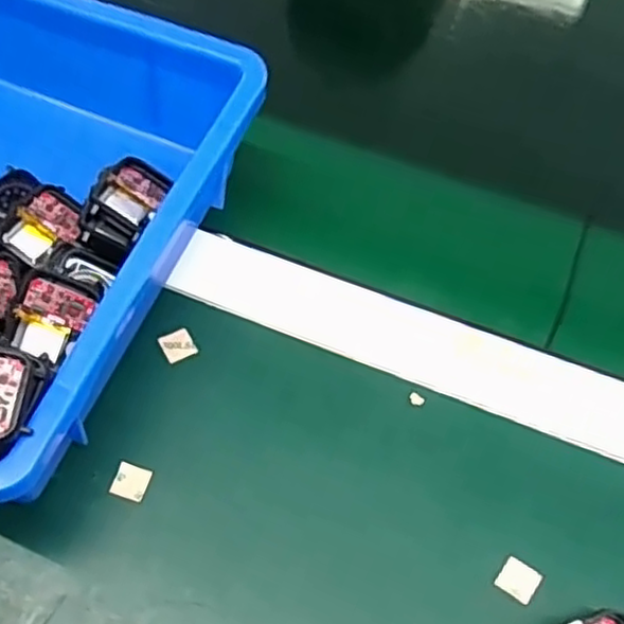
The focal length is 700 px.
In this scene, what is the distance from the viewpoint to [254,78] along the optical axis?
0.36 metres

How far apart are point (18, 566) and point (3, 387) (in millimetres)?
87

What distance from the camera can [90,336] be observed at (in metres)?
0.28

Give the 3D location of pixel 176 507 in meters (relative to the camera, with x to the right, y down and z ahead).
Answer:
(-0.062, 0.090, 0.303)

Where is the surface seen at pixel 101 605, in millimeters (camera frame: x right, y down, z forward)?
(-90, 126, 273)

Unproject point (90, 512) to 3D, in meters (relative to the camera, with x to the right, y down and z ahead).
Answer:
(-0.101, 0.091, 0.296)

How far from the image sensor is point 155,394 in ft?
1.09

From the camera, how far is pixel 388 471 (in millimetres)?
327

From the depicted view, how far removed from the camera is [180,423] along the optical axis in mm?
328

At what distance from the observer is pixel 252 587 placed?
288mm

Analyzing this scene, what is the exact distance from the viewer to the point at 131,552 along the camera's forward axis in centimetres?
28.9

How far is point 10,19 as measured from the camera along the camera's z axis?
39.4cm

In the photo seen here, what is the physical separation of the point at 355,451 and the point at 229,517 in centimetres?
6.7

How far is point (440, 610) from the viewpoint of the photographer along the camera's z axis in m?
0.29
